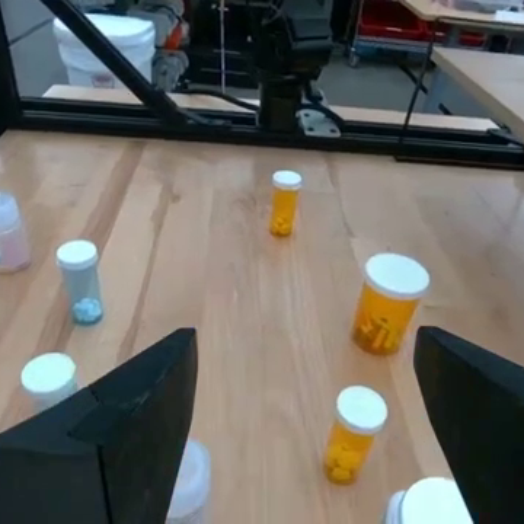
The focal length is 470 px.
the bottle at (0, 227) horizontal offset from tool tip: Left by 214mm
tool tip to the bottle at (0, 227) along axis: 256mm
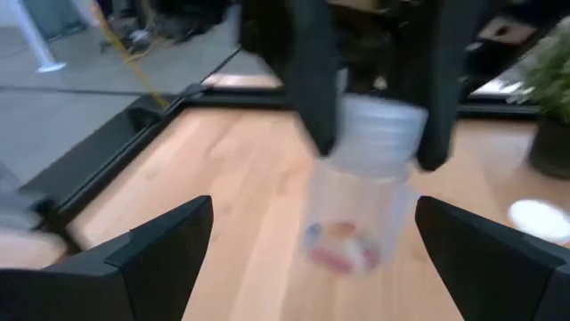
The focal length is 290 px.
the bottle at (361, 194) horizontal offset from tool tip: Right by 14mm
